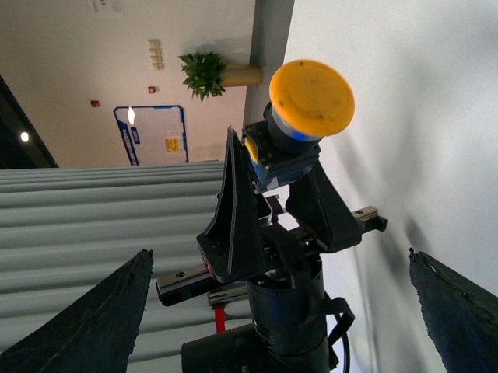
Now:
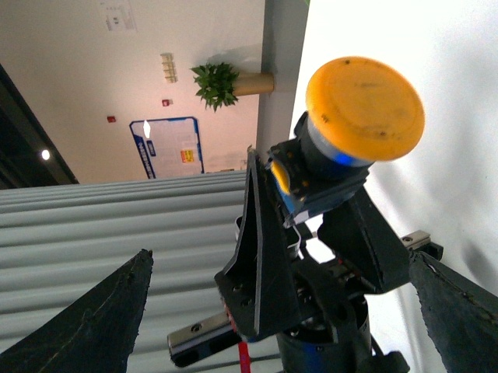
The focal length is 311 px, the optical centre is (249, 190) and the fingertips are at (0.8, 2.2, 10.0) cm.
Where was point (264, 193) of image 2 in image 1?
[239, 164]
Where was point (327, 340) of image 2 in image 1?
[287, 287]
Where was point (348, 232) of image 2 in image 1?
[308, 202]
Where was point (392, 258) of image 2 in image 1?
[341, 222]
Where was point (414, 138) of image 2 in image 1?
[344, 121]
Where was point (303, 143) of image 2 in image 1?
[269, 123]
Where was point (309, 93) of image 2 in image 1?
[271, 85]
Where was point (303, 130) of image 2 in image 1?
[268, 114]
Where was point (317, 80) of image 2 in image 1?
[277, 76]
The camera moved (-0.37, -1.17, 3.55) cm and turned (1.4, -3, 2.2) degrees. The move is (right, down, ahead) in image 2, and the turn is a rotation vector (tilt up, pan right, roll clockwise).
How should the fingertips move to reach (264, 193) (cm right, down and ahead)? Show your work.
Match in image 1: (239, 164)
Lens distortion: small
With the camera's turn undone = (239, 164) rotated by (-1.4, 3, -2.2) degrees = (254, 172)
Shift in y = 172 - 193 = -21 px
Pixels from centre = 172 - 190 = -18 px
Depth = (focal length · move down - pixels from centre · move ahead) / shift = (311 · (-1.17) - (-18) · 3.55) / (-21) = (-363.87 - (-63.9)) / (-21) = -299.97 / (-21) = 14.3 cm
Right of the camera = (x - centre x) · depth / focal length = (264 - 249) · 14.3 / 311 = 0.7 cm
Down from the camera = (y - centre y) · depth / focal length = (193 - 190) · 14.3 / 311 = 0.1 cm
Offset = (right, down, depth) - fingertips = (0.7, 0.1, 14.3) - (0.8, 2.2, 10.0) = (-0.1, -2.1, 4.3) cm
Would the fingertips close on that exact spot? no
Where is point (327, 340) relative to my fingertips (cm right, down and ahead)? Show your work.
Match in image 1: (287, 287)
Lens distortion: small
With the camera's turn undone = (287, 287) rotated by (-1.4, 3, -2.2) degrees = (308, 294)
Shift in y = 294 - 340 = -46 px
Pixels from centre = 294 - 190 = 104 px
Depth = (focal length · move down - pixels from centre · move ahead) / shift = (311 · (-1.17) - 104 · 3.55) / (-46) = (-363.87 - 369.2) / (-46) = -733.07 / (-46) = 15.9 cm
Right of the camera ≈ 4.1 cm
Down from the camera ≈ 7.8 cm
Offset = (right, down, depth) - fingertips = (4.1, 7.8, 15.9) - (0.8, 2.2, 10.0) = (3.3, 5.6, 5.9) cm
Would the fingertips close on that exact spot? no
